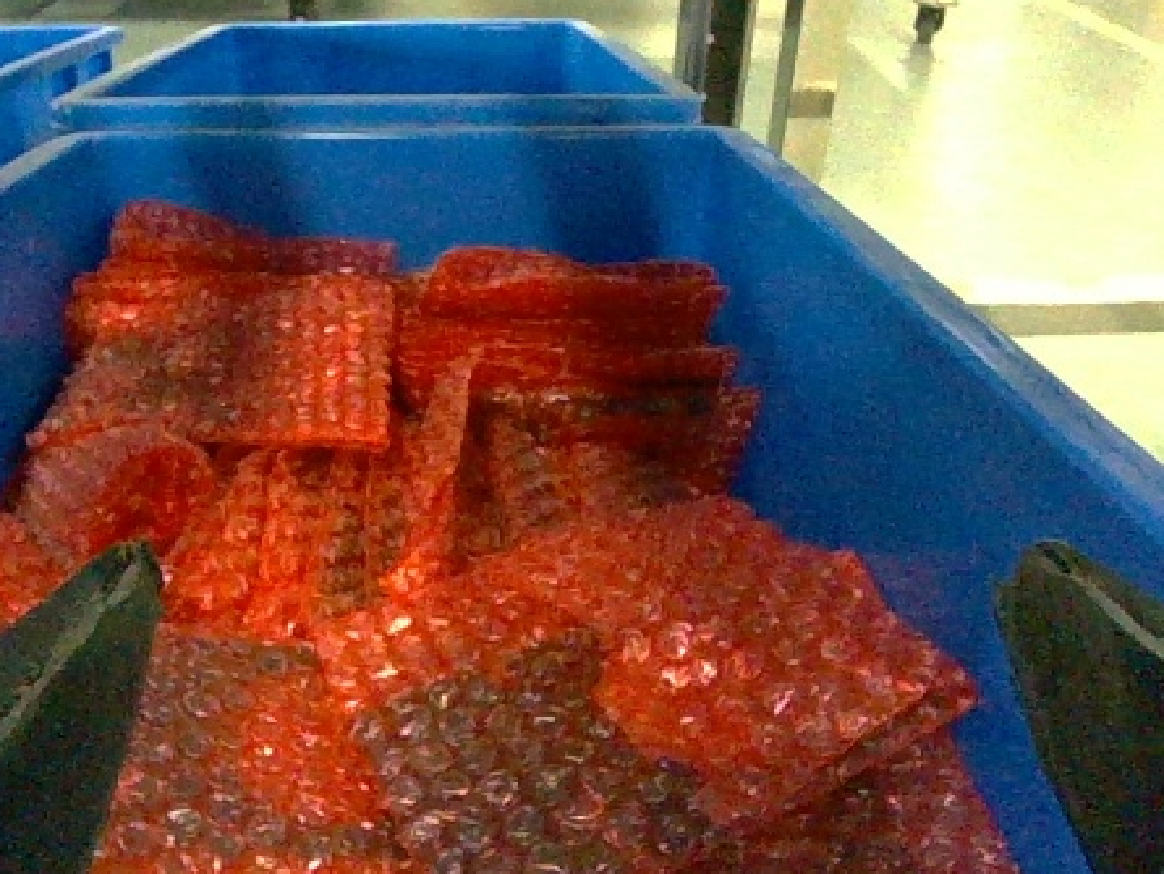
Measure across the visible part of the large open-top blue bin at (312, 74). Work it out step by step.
Real span ≈ 35.1 cm
Edge pixels: (108, 76), (662, 71)
Apparent span = √((662 - 108)² + (76 - 71)²) = 554 px
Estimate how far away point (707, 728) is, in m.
0.25
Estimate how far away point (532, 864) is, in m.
0.22
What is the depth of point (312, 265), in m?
0.51
